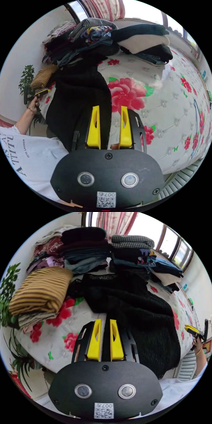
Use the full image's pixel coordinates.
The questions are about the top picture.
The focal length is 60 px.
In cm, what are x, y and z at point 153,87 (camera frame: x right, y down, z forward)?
(27.1, -11.9, 28.4)

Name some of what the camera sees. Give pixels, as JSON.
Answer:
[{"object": "bedspread", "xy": [165, 106]}, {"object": "skirt", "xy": [77, 92]}]

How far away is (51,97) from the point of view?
484 millimetres

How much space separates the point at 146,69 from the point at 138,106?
0.29m

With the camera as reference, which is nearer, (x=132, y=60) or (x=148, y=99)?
(x=148, y=99)

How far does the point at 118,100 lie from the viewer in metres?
0.31

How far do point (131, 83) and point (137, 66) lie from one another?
0.17 metres

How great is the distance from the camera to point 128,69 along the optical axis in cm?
36.1

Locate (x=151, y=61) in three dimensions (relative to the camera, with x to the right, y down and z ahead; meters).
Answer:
(0.345, -0.355, 0.322)

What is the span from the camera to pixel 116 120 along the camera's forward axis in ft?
0.92

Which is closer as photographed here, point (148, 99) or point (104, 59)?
point (148, 99)

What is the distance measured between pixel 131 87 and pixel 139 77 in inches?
3.86

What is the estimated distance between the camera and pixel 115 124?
276 mm

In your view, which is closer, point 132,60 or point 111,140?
point 111,140

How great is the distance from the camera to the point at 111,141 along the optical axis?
255 mm

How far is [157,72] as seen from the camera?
30.3 centimetres

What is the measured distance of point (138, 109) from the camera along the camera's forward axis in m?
0.27

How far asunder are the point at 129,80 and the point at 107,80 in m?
0.14
